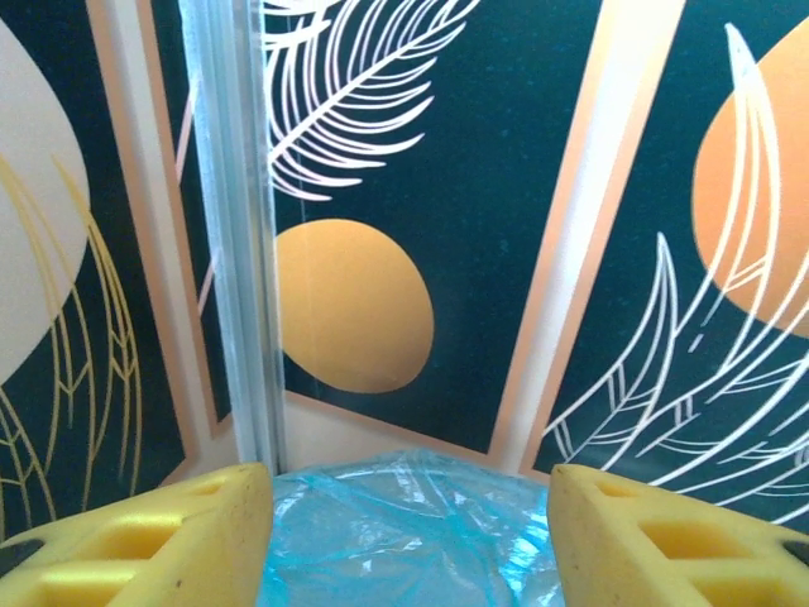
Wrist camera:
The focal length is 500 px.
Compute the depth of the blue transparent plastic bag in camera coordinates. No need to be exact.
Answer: Approx. 25cm.
